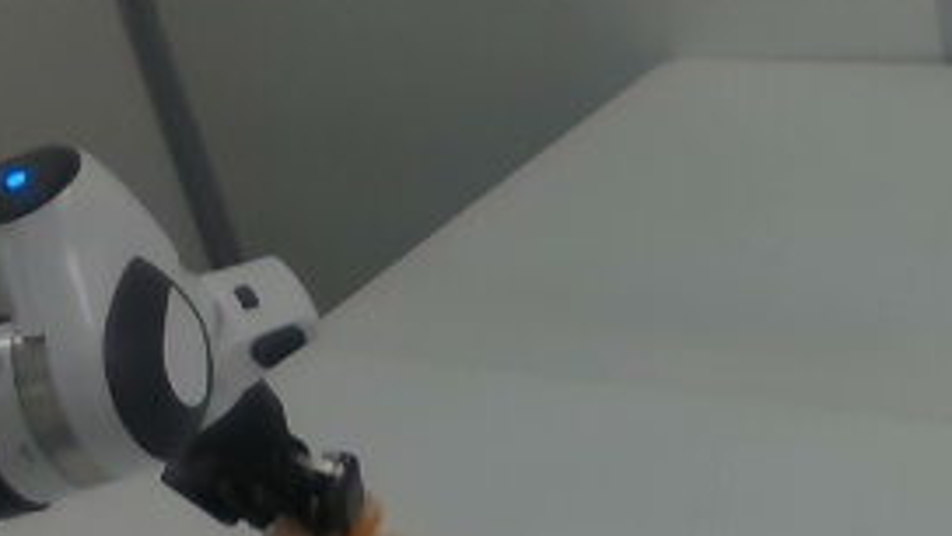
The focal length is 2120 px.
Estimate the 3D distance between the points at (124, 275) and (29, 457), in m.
0.108
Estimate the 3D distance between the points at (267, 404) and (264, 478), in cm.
5.6
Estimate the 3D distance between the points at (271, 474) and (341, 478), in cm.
4.4
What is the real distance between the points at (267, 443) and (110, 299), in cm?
19.2
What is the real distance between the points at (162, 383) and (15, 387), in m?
0.072
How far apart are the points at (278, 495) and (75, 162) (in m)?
0.268
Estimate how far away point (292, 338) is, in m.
1.235
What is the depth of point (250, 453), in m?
1.270
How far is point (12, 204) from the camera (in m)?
1.105
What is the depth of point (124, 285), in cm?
111.4
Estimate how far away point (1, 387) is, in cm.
108.5
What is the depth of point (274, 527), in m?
1.379
